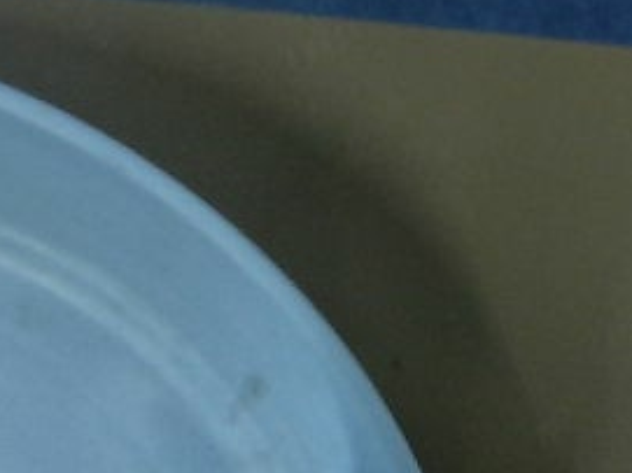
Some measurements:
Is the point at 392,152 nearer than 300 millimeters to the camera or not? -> Yes.
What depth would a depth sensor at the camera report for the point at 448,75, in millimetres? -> 159 millimeters.
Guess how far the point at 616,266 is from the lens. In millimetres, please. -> 162 millimeters.
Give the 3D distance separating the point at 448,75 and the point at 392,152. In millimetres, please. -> 14 millimeters.
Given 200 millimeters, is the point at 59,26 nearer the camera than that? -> Yes.
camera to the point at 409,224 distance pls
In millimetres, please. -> 162 millimeters.
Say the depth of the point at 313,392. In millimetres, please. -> 158 millimeters.
